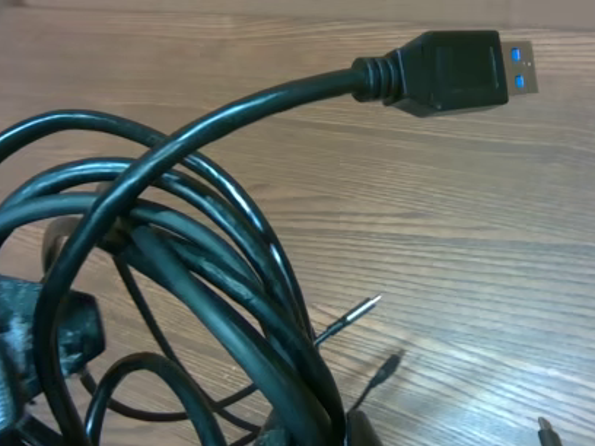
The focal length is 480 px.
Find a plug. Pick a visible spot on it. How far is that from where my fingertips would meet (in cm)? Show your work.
Where the fingertips would meet: at (335, 433), depth ~ 9.5 cm
Plug: at (438, 67), depth ~ 9.4 cm
Ahead = object depth - fingertip depth = 9.4 - 9.5 = -0.1 cm
Right of the fingertips ~ 2.1 cm
Down from the fingertips ~ -7.3 cm
Straight-line distance = sqrt(ahead**2 + right**2 + down**2) = sqrt((-0.1)**2 + 2.1**2 + (-7.3)**2) = 7.6 cm
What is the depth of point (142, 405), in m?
0.478
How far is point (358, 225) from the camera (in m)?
0.495
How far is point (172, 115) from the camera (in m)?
0.628
